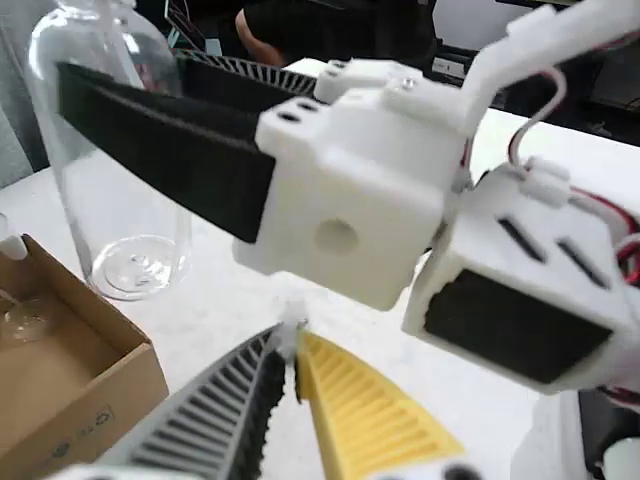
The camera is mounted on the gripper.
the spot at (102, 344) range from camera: 0.341 m
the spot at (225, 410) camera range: 0.092 m
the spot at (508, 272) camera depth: 0.092 m
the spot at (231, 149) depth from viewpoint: 0.095 m
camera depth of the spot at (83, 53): 0.130 m
